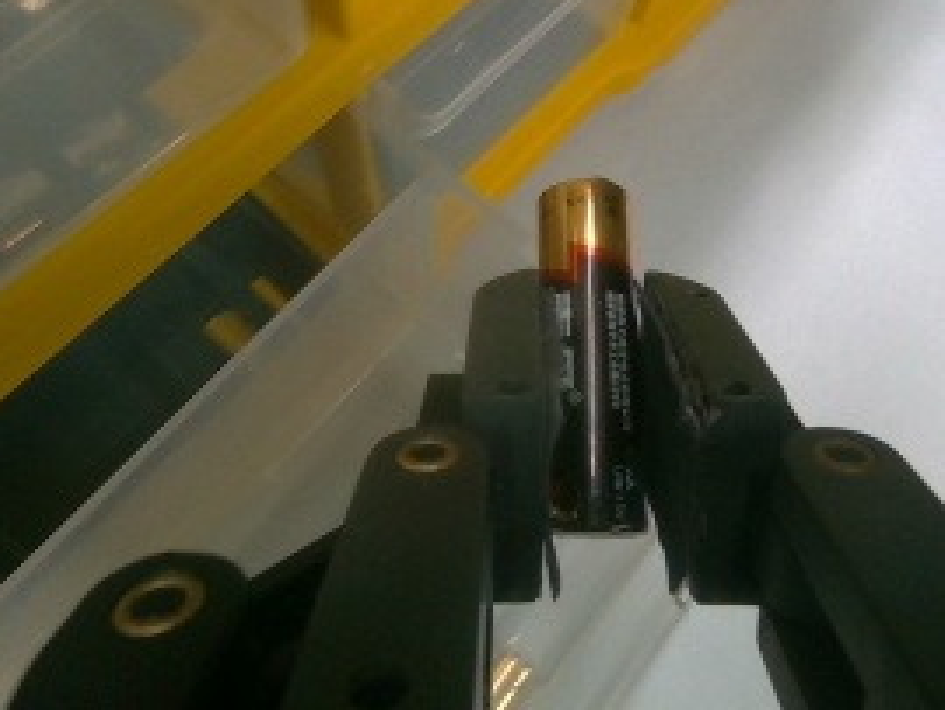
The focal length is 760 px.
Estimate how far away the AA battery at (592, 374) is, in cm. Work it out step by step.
Real size ≈ 4.2 cm
Opposite edges: (584, 180), (599, 529)
Size in pixels = √((599 - 584)² + (529 - 180)²) = 349 px
Distance = focal length · real size / size in pixels = 760 · 4.2 / 349 = 9.1 cm
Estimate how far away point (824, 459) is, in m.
0.071
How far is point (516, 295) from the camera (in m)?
0.095
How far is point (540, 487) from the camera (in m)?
0.077
